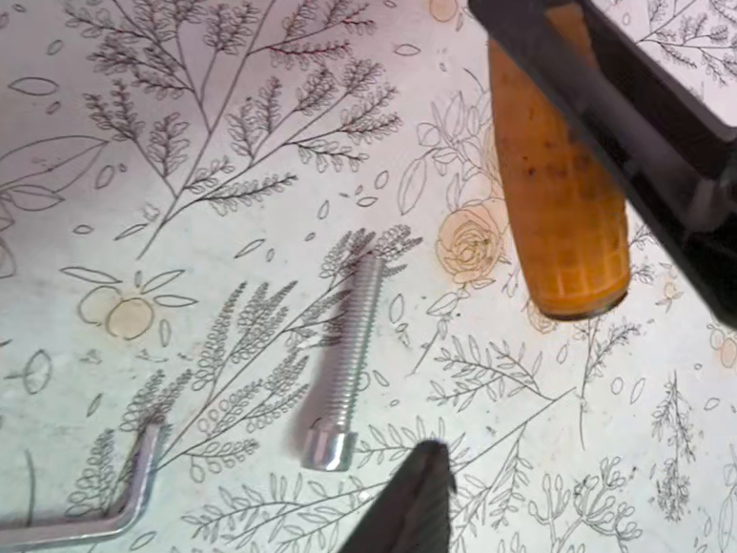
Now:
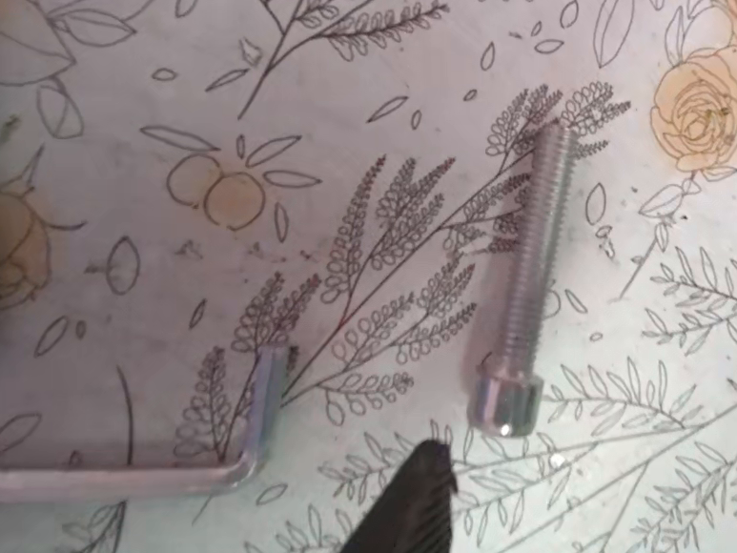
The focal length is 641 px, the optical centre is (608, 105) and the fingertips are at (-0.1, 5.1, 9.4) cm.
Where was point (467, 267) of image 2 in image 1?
[303, 358]
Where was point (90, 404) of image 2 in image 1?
[0, 481]
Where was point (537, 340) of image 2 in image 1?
[353, 408]
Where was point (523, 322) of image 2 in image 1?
[345, 393]
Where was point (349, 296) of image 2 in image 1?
[213, 384]
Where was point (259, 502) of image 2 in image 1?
[132, 548]
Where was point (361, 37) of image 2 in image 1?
[233, 199]
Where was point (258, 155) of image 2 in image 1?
[151, 285]
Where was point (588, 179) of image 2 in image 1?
[392, 291]
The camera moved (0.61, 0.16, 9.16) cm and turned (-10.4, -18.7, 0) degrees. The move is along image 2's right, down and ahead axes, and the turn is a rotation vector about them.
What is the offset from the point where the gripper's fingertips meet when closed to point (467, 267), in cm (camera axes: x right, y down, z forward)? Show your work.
Match in image 1: (303, 358)
Lens distortion: small
With the camera's turn undone = (303, 358) rotated by (10.4, 18.7, 0) degrees = (541, 215)
Shift in x = 541 - 467 = 74 px
Pixels from centre = 541 - 608 = -67 px
Depth = (focal length * move right - pixels from centre * move ahead) / shift = (641 * 0.61 - (-67) * 9.16) / 74 = (391.01 - (-613.72)) / 74 = 1004.73 / 74 = 13.6 cm
Right of the camera: about -3.0 cm
Down from the camera: about 3.2 cm
Offset = (right, down, depth) - fingertips = (-3.0, 3.2, 13.6) - (-0.1, 5.1, 9.4) = (-2.9, -1.9, 4.2) cm
Between the fingers? no
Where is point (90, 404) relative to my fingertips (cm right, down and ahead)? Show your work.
Match in image 1: (0, 481)
Lens distortion: small
With the camera's turn undone = (0, 481) rotated by (10.4, 18.7, 0) degrees = (338, 283)
Shift in x = 338 - 90 = 248 px
Pixels from centre = 338 - 608 = -270 px
Depth = (focal length * move right - pixels from centre * move ahead) / shift = (641 * 0.61 - (-270) * 9.16) / 248 = (391.01 - (-2473.2)) / 248 = 2864.21 / 248 = 11.5 cm
Right of the camera: about -9.3 cm
Down from the camera: about 5.0 cm
Offset = (right, down, depth) - fingertips = (-9.3, 5.0, 11.5) - (-0.1, 5.1, 9.4) = (-9.2, -0.1, 2.1) cm
Between the fingers? no
